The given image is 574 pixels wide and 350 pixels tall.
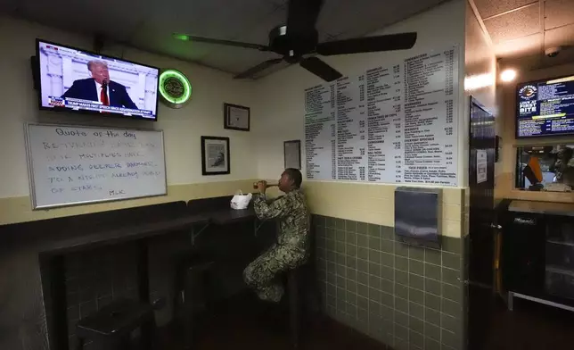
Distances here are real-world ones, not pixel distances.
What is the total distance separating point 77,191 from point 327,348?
2.20 metres

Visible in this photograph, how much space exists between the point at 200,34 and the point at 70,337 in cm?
241

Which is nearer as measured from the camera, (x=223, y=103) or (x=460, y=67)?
(x=460, y=67)

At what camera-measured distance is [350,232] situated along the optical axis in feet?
7.68

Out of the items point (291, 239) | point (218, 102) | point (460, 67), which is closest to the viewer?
point (460, 67)

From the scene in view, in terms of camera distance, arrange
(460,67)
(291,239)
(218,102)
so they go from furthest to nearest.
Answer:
1. (218,102)
2. (291,239)
3. (460,67)

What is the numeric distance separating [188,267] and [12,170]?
4.26 feet

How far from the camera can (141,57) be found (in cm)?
230

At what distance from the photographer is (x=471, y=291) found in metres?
1.95

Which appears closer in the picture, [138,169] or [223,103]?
[138,169]

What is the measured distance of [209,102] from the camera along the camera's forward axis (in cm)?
275

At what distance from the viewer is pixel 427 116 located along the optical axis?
1872 mm

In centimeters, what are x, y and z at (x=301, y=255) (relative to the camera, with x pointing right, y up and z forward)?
(12, -65, 221)

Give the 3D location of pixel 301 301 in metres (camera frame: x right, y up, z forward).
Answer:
(0.13, -1.11, 2.42)

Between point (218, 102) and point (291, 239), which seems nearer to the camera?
point (291, 239)

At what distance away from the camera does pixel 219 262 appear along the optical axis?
279cm

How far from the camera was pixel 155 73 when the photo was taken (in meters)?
2.14

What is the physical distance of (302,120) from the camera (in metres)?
2.68

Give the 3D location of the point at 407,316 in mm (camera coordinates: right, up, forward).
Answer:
(894, -1046, 2029)

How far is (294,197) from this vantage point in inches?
87.7

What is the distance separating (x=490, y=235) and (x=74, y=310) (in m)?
3.43

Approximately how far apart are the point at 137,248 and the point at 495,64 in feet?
11.9

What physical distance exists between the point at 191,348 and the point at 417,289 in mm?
1795
